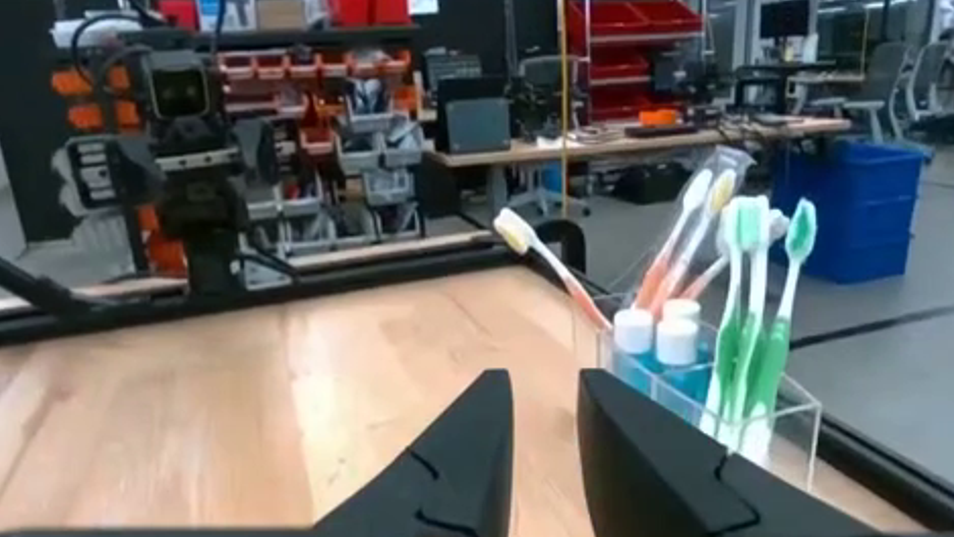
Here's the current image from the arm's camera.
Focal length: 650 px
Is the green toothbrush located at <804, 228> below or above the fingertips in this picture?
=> above
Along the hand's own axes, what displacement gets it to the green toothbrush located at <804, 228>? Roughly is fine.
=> right: 17 cm, then down: 5 cm, then forward: 26 cm
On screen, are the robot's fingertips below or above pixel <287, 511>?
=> above
